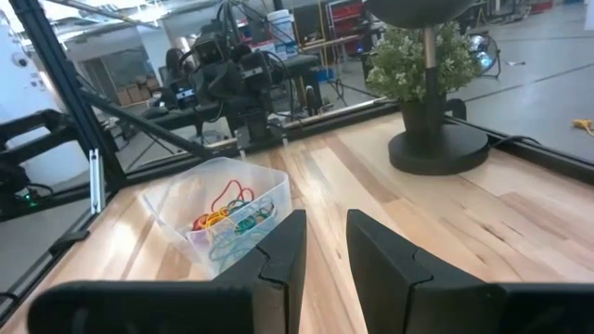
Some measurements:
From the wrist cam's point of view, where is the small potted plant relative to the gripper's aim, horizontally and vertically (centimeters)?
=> Right: 15.2 centimetres / up: 1.7 centimetres
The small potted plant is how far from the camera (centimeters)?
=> Approximately 49.9 centimetres
